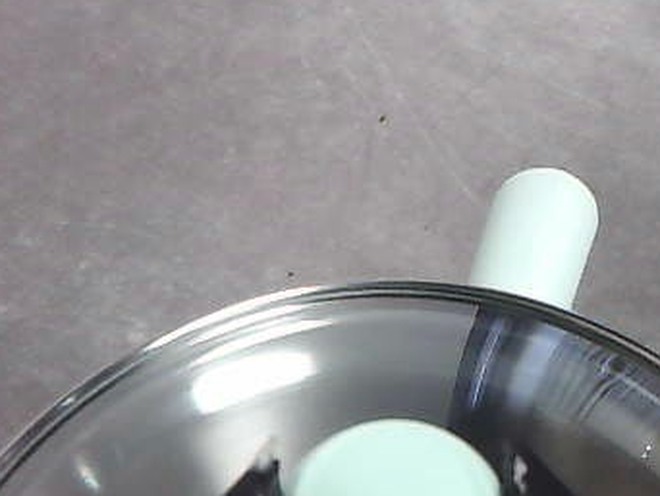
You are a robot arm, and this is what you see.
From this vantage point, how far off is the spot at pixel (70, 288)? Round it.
40 centimeters

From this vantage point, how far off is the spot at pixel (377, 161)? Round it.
46 centimeters

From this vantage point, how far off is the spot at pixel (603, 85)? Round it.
49 centimeters

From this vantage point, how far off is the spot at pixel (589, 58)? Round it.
51 centimeters

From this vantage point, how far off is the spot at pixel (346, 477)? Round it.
11 centimeters

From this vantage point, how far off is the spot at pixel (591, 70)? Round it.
51 centimeters

